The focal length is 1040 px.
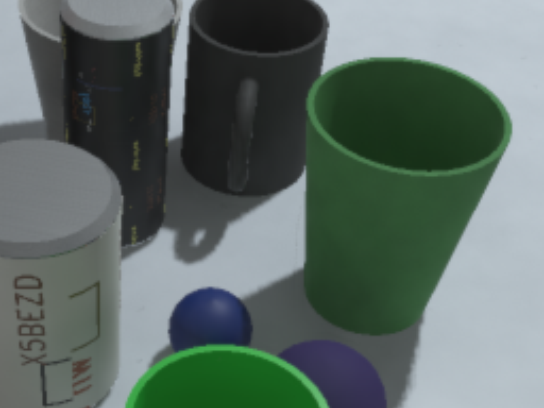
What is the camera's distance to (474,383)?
0.510 m

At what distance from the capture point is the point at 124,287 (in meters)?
0.534

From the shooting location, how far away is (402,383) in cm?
50.5

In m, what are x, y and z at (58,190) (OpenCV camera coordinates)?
(-0.086, -0.006, 0.418)

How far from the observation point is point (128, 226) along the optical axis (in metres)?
0.543

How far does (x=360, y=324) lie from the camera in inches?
20.53

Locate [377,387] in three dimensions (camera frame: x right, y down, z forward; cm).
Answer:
(4.4, 7.7, 43.9)

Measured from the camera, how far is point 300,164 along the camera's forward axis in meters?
0.611

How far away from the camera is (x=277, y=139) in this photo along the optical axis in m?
0.580

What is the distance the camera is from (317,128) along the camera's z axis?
46.5 cm

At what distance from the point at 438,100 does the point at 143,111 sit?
0.142 metres
